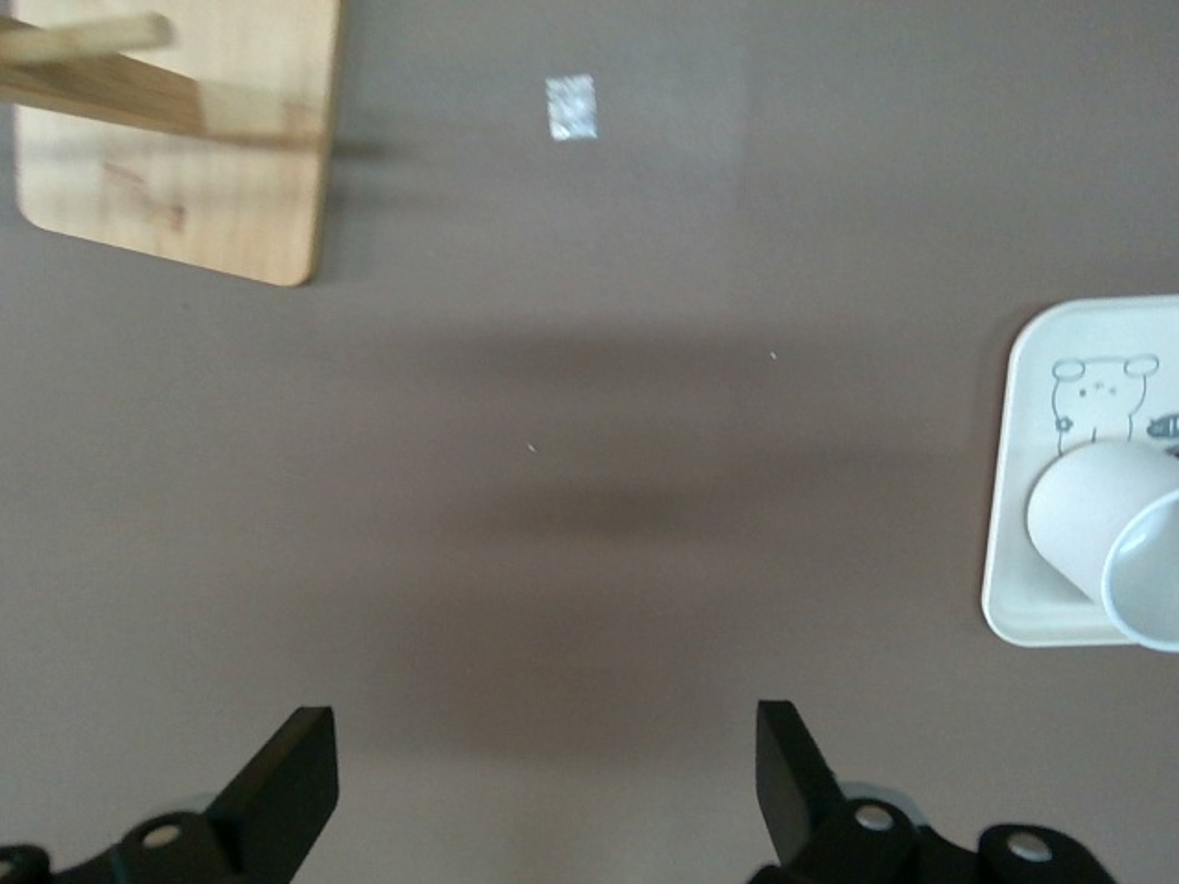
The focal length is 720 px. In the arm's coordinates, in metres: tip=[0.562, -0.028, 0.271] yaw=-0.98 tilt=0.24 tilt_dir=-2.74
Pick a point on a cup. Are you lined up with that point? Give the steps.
Cup: at (1102, 507)
Spot straight below the gripper: (598, 407)
Gap right in the picture: about 0.262 m
Gap up in the picture: about -0.037 m
Picture right, in the arm's axes = (cos(yaw), sin(yaw)) = (cos(-0.98), sin(-0.98)) = (0.557, -0.830)
Picture up, in the arm's axes = (-sin(yaw), cos(yaw)) = (0.830, 0.557)
Move = gap right * picture right + gap up * picture up = 0.262 * (0.557, -0.830) + (-0.037) * (0.830, 0.557) = (0.115, -0.238) m
New position = tip + move = (0.562, -0.028) + (0.115, -0.238) = (0.677, -0.266) m
Distance to move = sqrt(0.115^2 + (-0.238)^2) = 0.264 m
Lined up (within 0.02 m)? 0.264 >= 0.02, so no
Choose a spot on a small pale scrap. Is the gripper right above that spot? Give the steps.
Small pale scrap: at (571, 93)
Spot straight below the gripper: (598, 407)
Gap right in the picture: about -0.012 m
Gap up in the picture: about 0.171 m
Picture right, in the arm's axes = (cos(yaw), sin(yaw)) = (cos(-0.98), sin(-0.98)) = (0.557, -0.830)
Picture up, in the arm's axes = (-sin(yaw), cos(yaw)) = (0.830, 0.557)
Move = gap right * picture right + gap up * picture up = -0.012 * (0.557, -0.830) + 0.171 * (0.830, 0.557) = (0.135, 0.105) m
New position = tip + move = (0.562, -0.028) + (0.135, 0.105) = (0.697, 0.077) m
Distance to move = sqrt(0.135^2 + 0.105^2) = 0.171 m
Lined up (within 0.02 m)? 0.171 >= 0.02, so no
